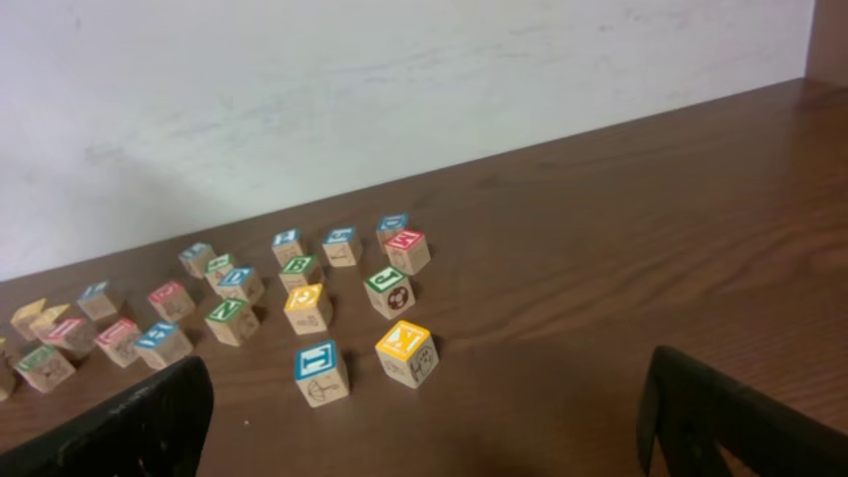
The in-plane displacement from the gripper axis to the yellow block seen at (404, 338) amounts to 1.2cm left and 11.9cm down.
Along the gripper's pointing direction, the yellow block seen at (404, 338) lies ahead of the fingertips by 17.3cm.
